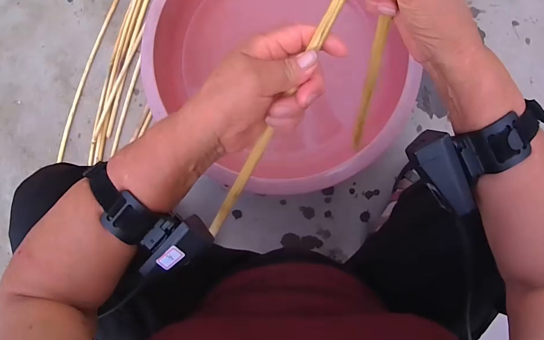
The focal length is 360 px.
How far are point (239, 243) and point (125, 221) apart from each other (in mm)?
510

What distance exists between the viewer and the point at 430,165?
24.0 cm

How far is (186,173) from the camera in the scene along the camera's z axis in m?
0.272

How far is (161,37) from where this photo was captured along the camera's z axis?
0.588 metres

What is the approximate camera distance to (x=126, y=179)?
0.841 feet

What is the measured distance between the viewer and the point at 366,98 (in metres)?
0.358

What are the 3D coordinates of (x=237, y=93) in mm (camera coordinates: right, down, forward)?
(-24, -53, 246)

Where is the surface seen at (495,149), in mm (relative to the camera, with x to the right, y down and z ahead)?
(154, -8, 214)

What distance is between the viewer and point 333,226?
0.732 meters

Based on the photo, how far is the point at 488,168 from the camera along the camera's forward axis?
228 mm

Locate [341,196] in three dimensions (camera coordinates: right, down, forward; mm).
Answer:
(141, 57, 727)

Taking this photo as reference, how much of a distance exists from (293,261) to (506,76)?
32.4cm

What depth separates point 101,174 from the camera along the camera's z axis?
0.261m

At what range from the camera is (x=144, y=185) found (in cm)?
25.8

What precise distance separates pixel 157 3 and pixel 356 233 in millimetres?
595
